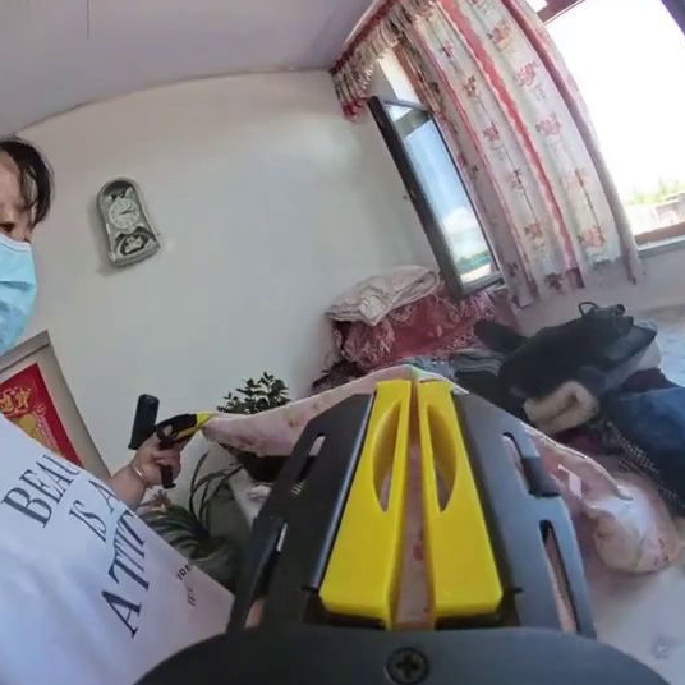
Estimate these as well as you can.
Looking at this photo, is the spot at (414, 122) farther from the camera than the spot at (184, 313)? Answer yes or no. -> Yes
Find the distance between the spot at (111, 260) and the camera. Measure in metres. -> 1.78
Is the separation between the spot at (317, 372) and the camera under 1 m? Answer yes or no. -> No
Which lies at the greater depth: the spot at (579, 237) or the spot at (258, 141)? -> spot at (258, 141)
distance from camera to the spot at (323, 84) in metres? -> 2.62
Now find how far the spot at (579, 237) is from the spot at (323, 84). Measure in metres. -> 2.33
